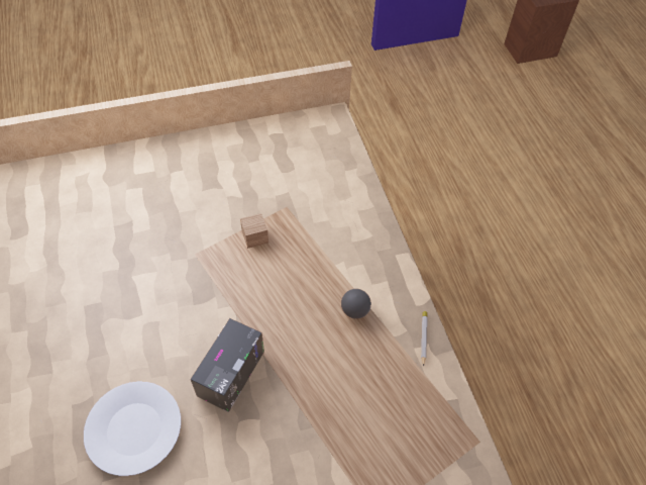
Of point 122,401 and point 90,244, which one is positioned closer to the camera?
point 122,401

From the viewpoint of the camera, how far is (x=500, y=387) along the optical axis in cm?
182.6

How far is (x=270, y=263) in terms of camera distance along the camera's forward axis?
1263 mm

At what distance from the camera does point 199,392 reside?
3.521 ft

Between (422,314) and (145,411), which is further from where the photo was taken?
(422,314)

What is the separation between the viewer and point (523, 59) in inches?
103.83

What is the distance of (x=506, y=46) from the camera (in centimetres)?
270.8

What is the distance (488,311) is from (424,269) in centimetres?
24.2

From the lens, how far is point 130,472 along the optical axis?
1.011 meters

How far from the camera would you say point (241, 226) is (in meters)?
1.281

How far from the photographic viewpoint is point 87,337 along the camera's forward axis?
1.162m

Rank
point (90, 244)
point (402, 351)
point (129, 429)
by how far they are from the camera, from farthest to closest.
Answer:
point (90, 244) → point (402, 351) → point (129, 429)

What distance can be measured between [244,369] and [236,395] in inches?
2.09

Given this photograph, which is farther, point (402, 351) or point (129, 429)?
point (402, 351)

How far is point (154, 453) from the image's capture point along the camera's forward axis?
103.4 centimetres

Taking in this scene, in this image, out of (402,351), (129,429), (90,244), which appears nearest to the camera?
(129,429)

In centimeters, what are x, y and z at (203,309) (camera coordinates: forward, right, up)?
(120.1, -22.8, -12.8)

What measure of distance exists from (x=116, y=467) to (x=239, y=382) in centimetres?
23.5

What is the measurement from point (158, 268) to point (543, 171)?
1584mm

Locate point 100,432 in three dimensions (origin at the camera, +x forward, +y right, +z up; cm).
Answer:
(105.4, -37.1, -31.7)

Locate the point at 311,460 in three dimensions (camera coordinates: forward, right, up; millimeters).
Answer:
(1043, -19, -360)

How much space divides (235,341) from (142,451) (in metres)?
0.233

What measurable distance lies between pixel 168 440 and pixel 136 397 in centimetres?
9.9
